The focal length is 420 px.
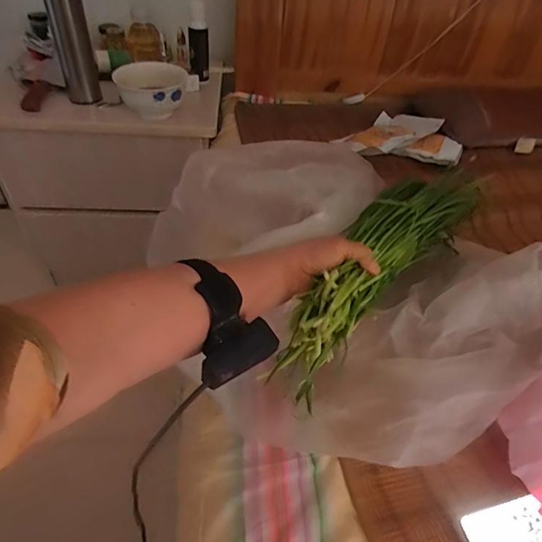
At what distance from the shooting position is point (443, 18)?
2.949 feet

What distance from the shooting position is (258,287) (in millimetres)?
397

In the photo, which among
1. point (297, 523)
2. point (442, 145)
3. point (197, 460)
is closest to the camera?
point (297, 523)

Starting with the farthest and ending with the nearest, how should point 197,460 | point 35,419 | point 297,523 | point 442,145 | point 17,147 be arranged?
point 442,145 → point 17,147 → point 197,460 → point 297,523 → point 35,419

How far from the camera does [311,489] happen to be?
0.422 meters

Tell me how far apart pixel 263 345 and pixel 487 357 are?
25.3cm

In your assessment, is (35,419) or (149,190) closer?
(35,419)

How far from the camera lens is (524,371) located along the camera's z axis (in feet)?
1.461

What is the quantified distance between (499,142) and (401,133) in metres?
0.237

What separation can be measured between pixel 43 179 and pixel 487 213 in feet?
2.857

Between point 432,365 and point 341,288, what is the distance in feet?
0.439

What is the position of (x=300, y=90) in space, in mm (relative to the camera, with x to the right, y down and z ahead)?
(67, -414, 951)

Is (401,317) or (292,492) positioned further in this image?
(401,317)

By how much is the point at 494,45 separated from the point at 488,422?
88.5 cm

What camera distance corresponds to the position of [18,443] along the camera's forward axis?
0.224 m

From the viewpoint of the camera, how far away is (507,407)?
44.6 centimetres

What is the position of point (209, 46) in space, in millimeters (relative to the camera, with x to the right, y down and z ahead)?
(-120, -438, 808)

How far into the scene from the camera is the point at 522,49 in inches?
37.08

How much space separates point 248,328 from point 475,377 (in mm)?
245

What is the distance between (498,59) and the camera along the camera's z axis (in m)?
0.958

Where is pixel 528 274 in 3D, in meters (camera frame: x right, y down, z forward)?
(0.289, 0.004, 0.465)

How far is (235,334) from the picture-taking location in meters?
0.364

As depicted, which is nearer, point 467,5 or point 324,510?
point 324,510
